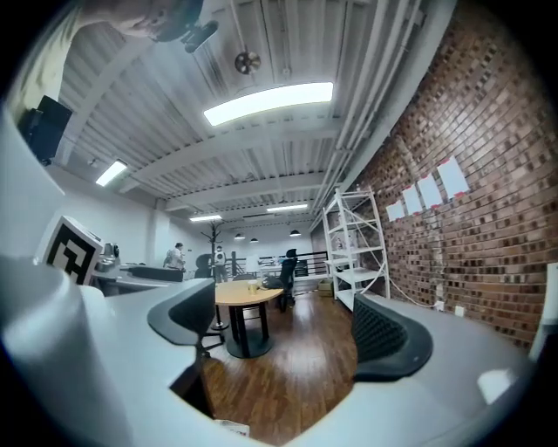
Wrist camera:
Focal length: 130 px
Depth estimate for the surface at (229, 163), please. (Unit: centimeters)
254.0 cm.
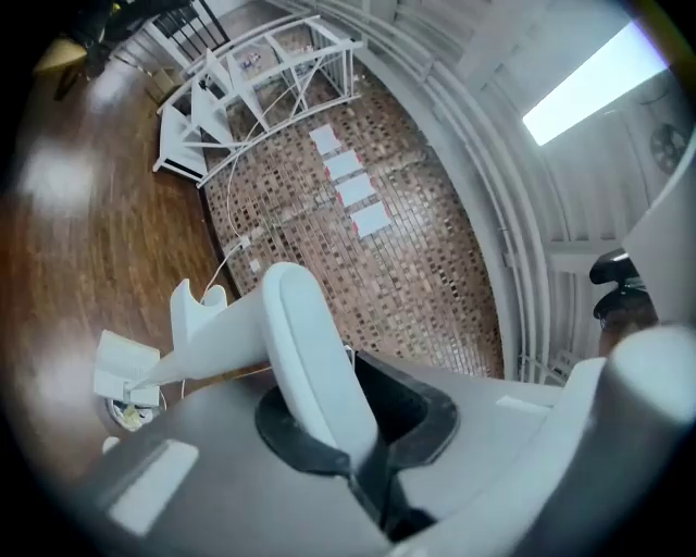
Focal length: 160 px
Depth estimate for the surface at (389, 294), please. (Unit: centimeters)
138.9 cm.
